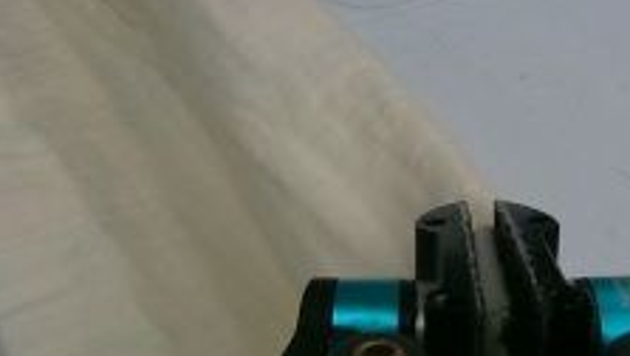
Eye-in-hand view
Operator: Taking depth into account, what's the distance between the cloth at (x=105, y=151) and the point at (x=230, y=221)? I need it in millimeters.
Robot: 45 mm
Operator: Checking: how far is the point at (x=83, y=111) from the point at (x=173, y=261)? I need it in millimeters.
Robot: 64 mm
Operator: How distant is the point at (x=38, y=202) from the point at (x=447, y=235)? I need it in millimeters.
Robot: 126 mm
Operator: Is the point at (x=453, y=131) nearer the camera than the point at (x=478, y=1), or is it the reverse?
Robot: The point at (x=453, y=131)
